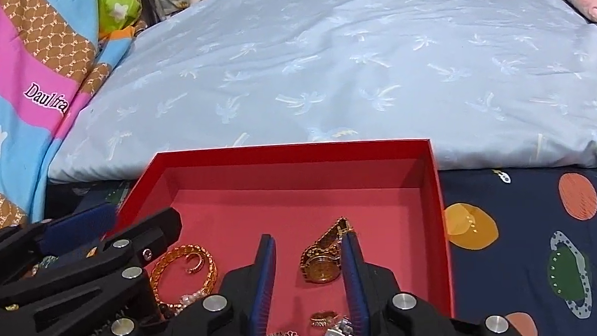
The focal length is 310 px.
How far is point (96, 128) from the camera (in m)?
0.369
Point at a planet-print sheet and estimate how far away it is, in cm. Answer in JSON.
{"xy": [556, 257], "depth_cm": 16.3}
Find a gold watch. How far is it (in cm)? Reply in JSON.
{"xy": [324, 257], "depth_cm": 19.7}
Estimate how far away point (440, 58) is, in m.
0.333
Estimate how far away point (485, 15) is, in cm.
44.3
